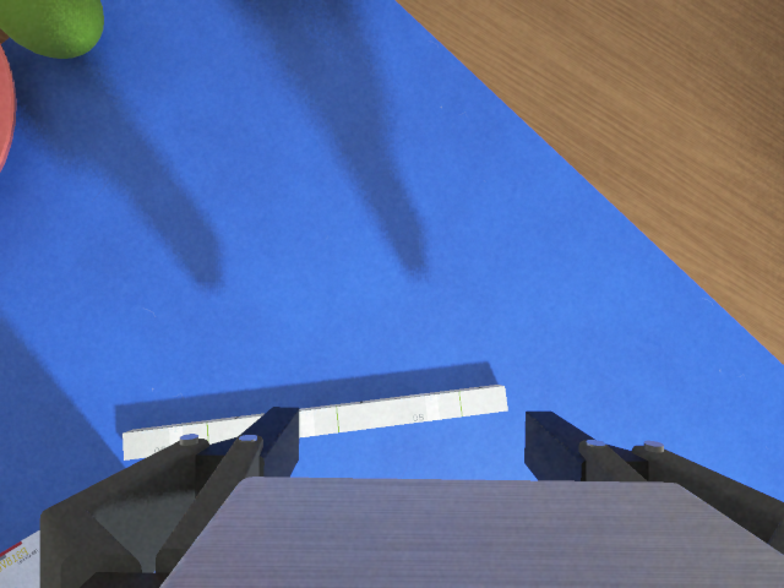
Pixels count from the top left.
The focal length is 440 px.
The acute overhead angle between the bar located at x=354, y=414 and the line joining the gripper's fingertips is 7°.
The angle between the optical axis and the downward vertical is 8°.
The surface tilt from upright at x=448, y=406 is 90°.
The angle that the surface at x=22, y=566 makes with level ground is 90°.
